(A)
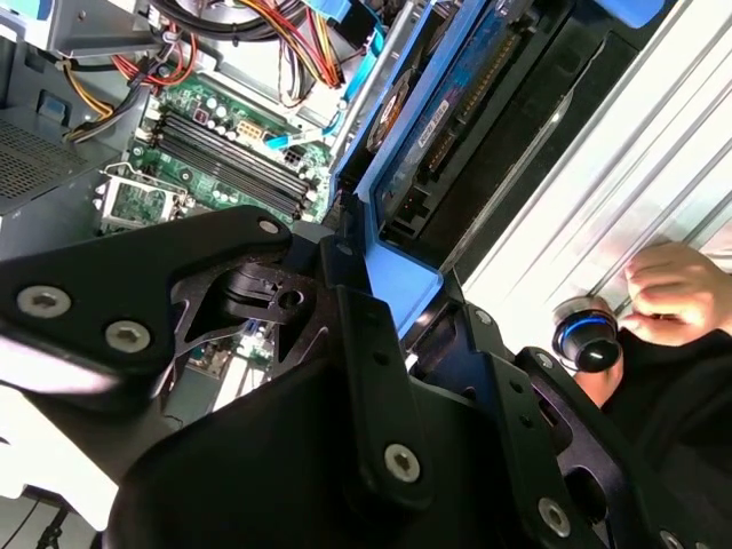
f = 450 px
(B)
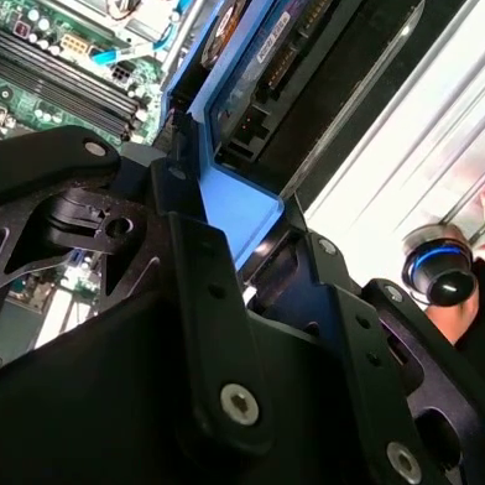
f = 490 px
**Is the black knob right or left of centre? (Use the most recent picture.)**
right

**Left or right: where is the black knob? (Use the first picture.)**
right

